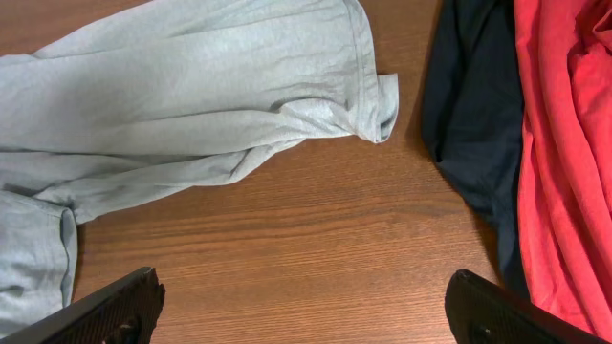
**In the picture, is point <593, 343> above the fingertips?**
No.

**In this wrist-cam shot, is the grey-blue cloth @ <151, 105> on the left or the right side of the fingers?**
For the grey-blue cloth @ <151, 105>, it's left.

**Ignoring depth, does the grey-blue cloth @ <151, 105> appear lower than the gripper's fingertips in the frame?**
No.

